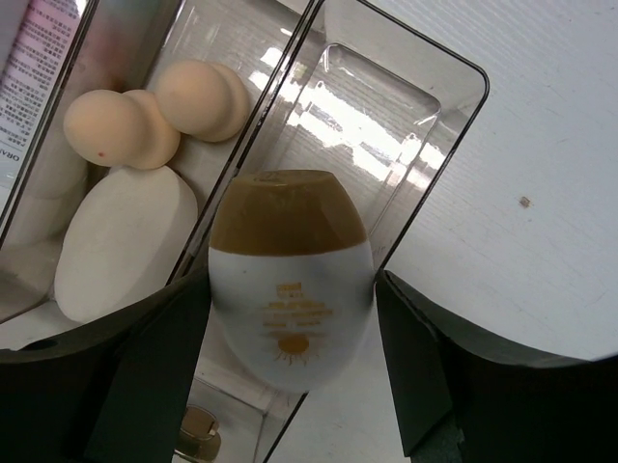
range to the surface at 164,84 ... 16.3 centimeters
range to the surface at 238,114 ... 19.0 centimeters
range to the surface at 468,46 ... 20.2 centimeters
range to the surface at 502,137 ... 21.0 centimeters
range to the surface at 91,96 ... 15.9 centimeters
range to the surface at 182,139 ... 21.6 centimeters
